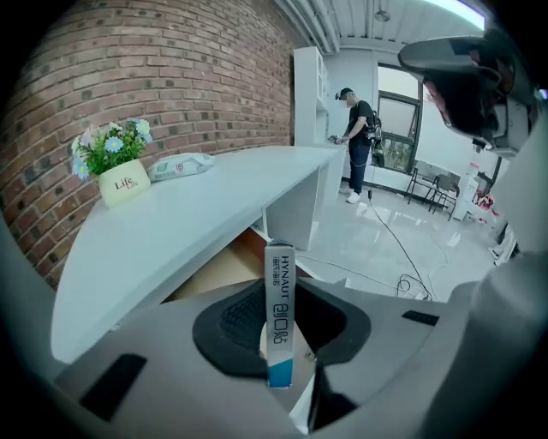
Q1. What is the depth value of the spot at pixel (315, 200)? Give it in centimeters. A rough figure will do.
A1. Looks like 73 cm.

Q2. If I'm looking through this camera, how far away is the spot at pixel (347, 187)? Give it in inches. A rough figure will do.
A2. The spot at pixel (347, 187) sits about 83 in away.

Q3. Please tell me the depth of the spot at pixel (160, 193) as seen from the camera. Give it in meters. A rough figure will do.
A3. 0.20 m or so.

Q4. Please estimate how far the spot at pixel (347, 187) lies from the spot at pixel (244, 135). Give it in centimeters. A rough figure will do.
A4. approx 198 cm

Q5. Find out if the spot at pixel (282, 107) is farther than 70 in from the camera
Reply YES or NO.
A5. NO.

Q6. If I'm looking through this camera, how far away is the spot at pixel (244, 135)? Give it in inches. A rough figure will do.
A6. The spot at pixel (244, 135) sits about 32 in away.

